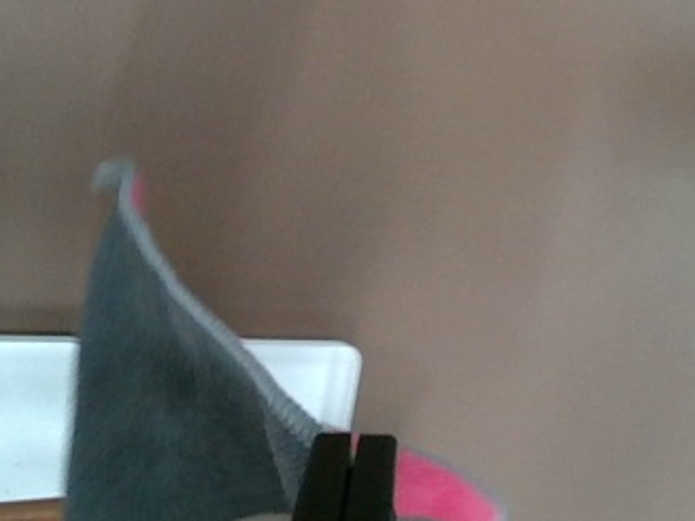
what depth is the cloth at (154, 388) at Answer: Around 19.8 cm.
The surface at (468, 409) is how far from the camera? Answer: Around 47.6 cm.
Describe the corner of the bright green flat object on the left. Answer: It's white, not green; the corner is rounded.
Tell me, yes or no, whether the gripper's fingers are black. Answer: Yes, the gripper's fingers are black.
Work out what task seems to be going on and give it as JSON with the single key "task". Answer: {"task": "handling a grey and pink cloth with the gripper"}
